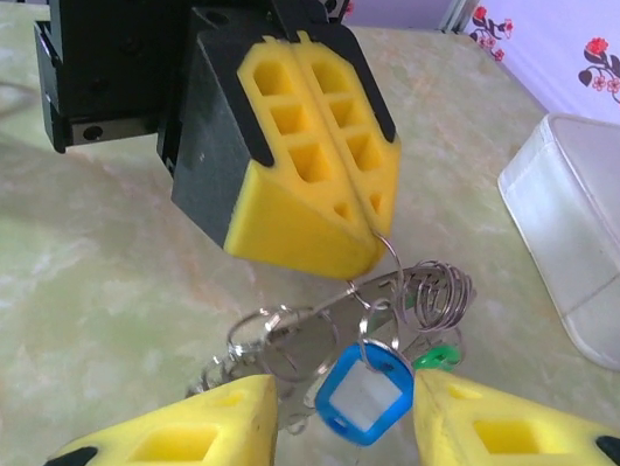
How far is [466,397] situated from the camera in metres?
0.078

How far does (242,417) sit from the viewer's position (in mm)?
74

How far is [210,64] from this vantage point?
0.353 ft

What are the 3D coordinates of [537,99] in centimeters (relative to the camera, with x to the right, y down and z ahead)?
(36.6, -21.4, 70.0)

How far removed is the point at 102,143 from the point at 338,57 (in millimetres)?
345

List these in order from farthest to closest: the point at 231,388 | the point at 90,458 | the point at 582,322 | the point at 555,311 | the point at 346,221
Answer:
1. the point at 555,311
2. the point at 582,322
3. the point at 346,221
4. the point at 231,388
5. the point at 90,458

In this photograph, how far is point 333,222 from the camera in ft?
0.364

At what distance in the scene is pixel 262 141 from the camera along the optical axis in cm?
10.8

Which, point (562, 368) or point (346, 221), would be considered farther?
point (562, 368)

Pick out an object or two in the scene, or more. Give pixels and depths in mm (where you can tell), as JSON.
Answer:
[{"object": "blue key", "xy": [363, 396], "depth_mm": 119}, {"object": "keyring", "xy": [395, 285]}, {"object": "green key", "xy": [437, 357]}]

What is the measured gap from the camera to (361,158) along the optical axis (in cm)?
13.0

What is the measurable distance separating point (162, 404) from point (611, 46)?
690 mm

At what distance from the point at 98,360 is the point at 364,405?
0.777 ft

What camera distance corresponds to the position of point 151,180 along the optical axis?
1.312ft

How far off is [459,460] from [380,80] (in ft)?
1.944

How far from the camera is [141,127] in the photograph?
155mm

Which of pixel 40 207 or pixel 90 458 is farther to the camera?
pixel 40 207

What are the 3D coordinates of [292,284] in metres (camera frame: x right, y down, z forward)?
(-0.014, 0.041, 0.370)
